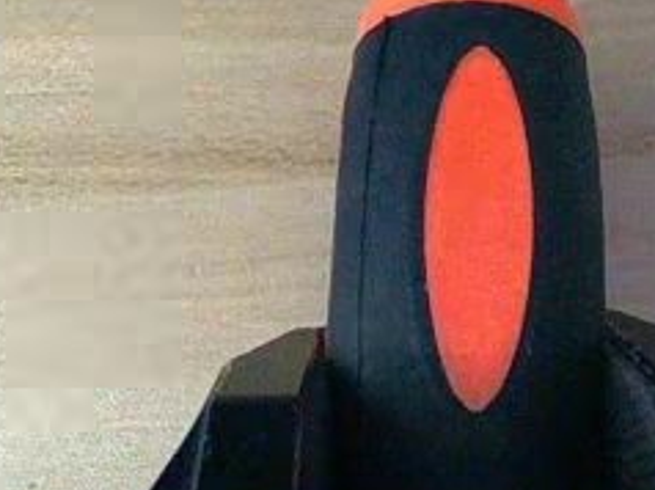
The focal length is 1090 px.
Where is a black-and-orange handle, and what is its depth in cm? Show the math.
Location: (463, 323)
Endpoints: (337, 433), (598, 433)
Apparent span = 598 − 337 = 261 px
Physical span ≈ 2.1 cm
Distance = focal length × physical span / apparent span = 1090 × 2.1 / 261 = 8.8 cm
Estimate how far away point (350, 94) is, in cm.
9.8
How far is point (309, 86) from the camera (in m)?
0.129
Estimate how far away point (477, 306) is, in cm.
8.6
